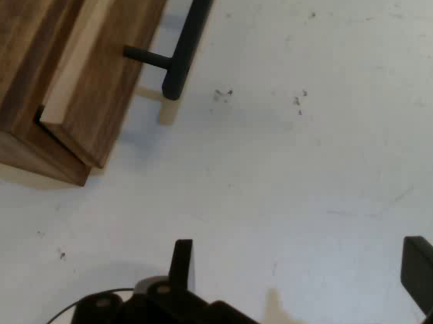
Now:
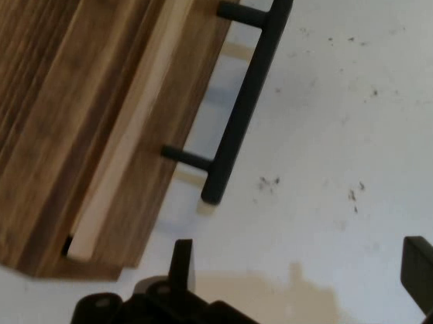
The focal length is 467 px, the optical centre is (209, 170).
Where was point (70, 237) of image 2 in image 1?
[42, 107]
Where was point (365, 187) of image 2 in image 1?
[307, 94]
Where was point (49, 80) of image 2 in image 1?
out of view
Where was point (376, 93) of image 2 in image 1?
[314, 15]
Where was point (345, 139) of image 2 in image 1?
[289, 53]
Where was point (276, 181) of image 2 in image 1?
[230, 92]
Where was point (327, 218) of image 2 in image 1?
[275, 120]
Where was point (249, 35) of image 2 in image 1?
out of view
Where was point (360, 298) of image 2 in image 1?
[306, 185]
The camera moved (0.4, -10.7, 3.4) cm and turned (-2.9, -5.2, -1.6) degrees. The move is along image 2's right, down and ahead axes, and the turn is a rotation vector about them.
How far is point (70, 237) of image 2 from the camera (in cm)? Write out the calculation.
In image 1: (42, 107)
Lens distortion: small
Corrected for the turn = (42, 107) rotated by (2.9, 5.2, 1.6) degrees = (89, 81)
Parallax in y = 81 - 237 = -156 px
Pixels from centre = 81 - 170 = -89 px
Depth = (focal length × move down - pixels from centre × move ahead) / parallax = (467 × (-10.7) - (-89) × 3.4) / (-156) = (-4996.9 - (-302.6)) / (-156) = -4694.3 / (-156) = 30.1 cm
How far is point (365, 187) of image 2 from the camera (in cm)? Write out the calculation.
In image 1: (307, 94)
Lens distortion: small
Corrected for the turn = (307, 94) rotated by (2.9, 5.2, 1.6) degrees = (356, 71)
Parallax in y = 71 - 187 = -116 px
Pixels from centre = 71 - 170 = -99 px
Depth = (focal length × move down - pixels from centre × move ahead) / parallax = (467 × (-10.7) - (-99) × 3.4) / (-116) = (-4996.9 - (-336.6)) / (-116) = -4660.3 / (-116) = 40.2 cm
